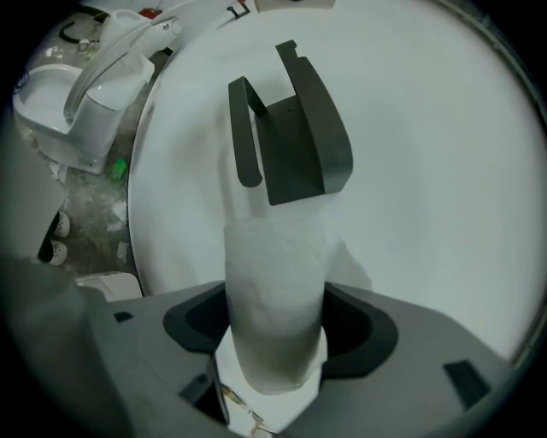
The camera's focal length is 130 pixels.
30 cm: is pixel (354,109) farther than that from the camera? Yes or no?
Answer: no
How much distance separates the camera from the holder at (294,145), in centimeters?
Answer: 16.9 cm, roughly.
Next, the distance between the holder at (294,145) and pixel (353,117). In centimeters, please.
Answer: Somewhere around 9.5 cm.
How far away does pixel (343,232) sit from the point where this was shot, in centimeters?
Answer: Maybe 15.2 cm.
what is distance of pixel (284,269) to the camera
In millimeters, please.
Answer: Around 65 mm.
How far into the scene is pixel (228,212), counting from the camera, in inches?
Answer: Depth: 8.7 in.
